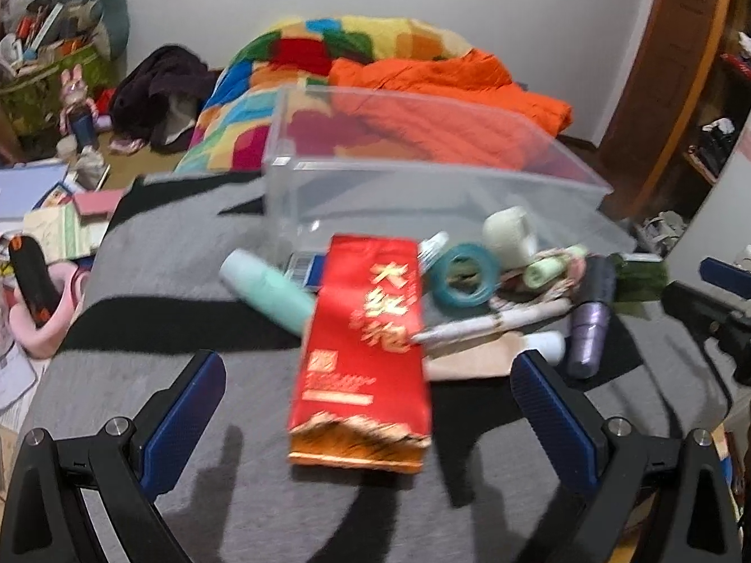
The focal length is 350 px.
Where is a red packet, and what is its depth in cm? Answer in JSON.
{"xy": [363, 353], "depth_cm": 14.9}
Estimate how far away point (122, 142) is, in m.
0.765
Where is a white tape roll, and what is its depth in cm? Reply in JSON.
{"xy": [509, 230], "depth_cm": 19.7}
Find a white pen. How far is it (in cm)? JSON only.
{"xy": [492, 325], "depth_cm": 18.0}
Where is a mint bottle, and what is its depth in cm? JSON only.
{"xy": [268, 289], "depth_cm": 18.4}
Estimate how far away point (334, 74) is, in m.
0.679
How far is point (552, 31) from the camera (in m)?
1.497
